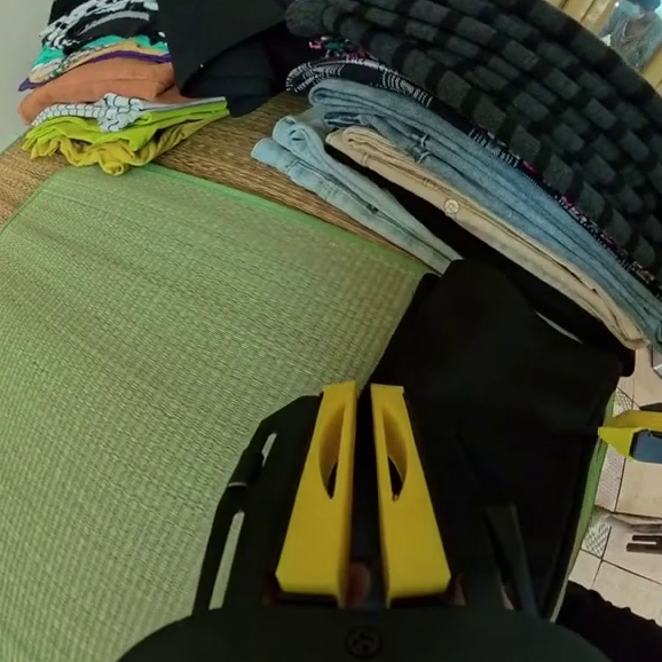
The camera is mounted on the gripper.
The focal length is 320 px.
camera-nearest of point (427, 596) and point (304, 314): point (427, 596)
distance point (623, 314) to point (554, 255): 10.7 centimetres
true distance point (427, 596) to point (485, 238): 33.2 centimetres
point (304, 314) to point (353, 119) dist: 21.3 centimetres
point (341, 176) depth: 36.0 centimetres
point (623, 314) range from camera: 26.3 centimetres
